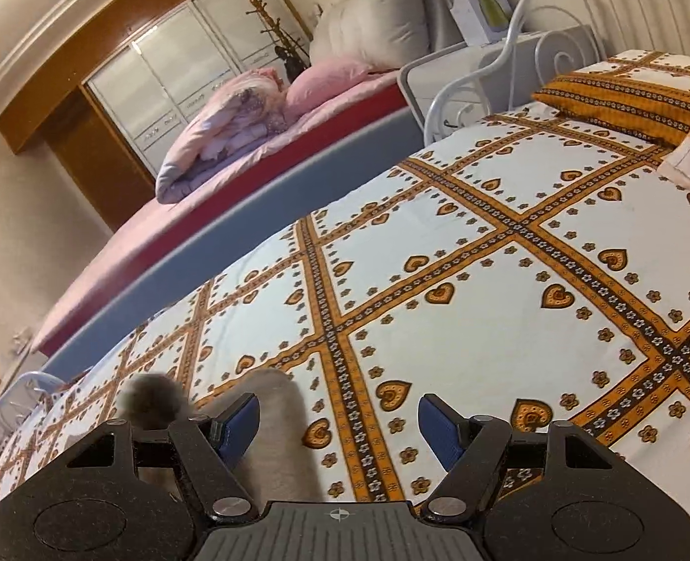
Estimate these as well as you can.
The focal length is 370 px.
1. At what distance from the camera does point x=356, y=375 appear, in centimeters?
27.7
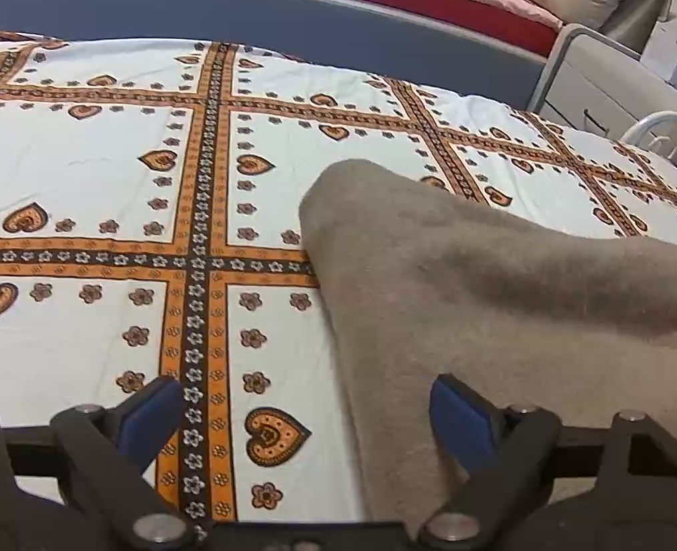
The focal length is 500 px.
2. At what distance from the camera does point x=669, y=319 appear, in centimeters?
21.3
